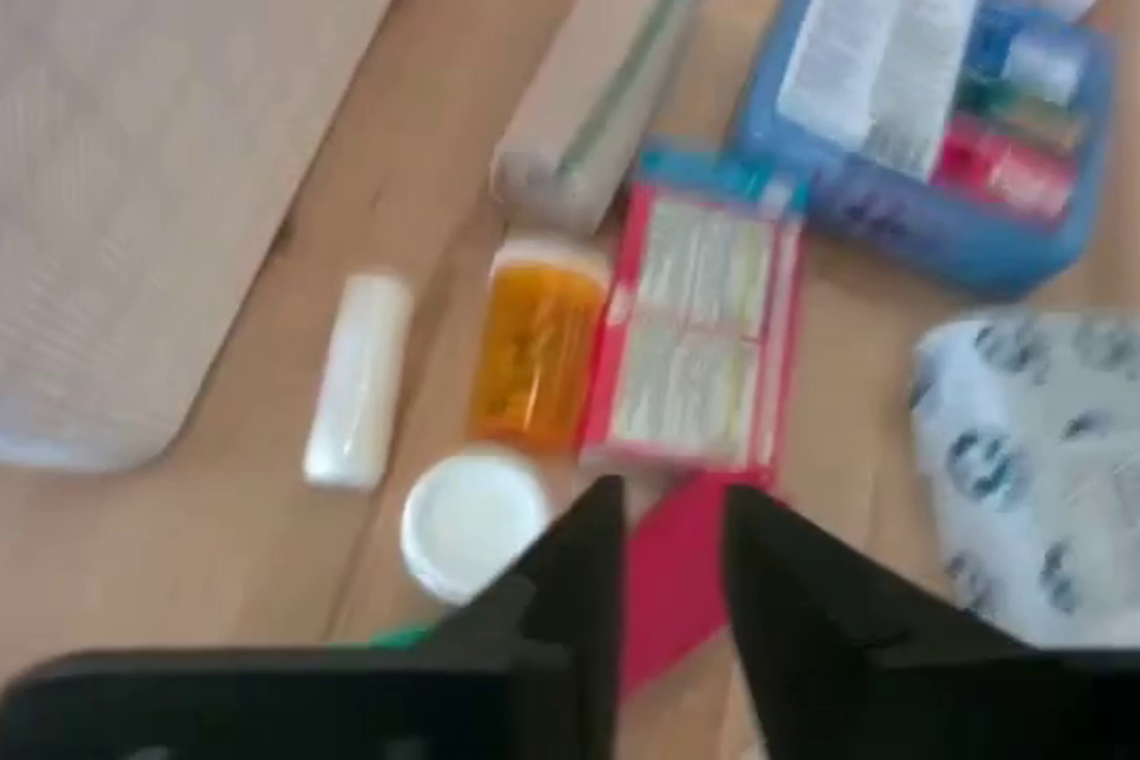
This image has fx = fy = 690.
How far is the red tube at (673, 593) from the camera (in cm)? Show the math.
Real span ≈ 7.4 cm
Endpoints: (650, 680), (705, 474)
Span in the image = sqrt((705 - 650)^2 + (680 - 474)^2) = 213 px
Depth = focal length * real span / span in the image = 690 * 7.4 / 213 = 24.0 cm
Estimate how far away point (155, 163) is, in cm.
19.4
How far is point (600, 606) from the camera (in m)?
0.069
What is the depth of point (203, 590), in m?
0.245
